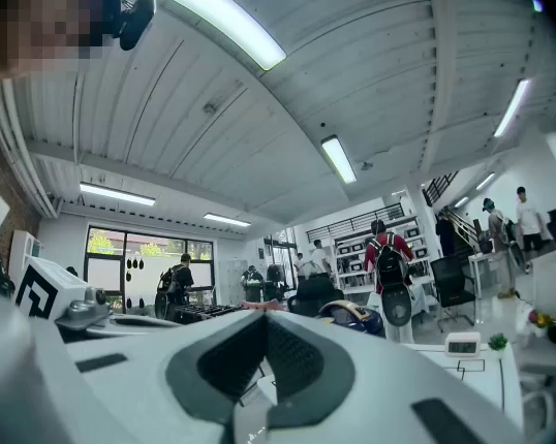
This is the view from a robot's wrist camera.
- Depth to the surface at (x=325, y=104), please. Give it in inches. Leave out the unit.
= 61.5
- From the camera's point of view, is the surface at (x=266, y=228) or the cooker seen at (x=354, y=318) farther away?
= surface at (x=266, y=228)
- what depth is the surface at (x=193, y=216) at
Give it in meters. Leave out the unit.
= 3.674
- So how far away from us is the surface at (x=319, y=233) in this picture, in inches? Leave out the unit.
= 237.0
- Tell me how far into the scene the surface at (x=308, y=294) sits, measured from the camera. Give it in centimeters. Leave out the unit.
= 132.8
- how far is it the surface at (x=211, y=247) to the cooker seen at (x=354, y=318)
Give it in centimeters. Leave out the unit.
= 512.6
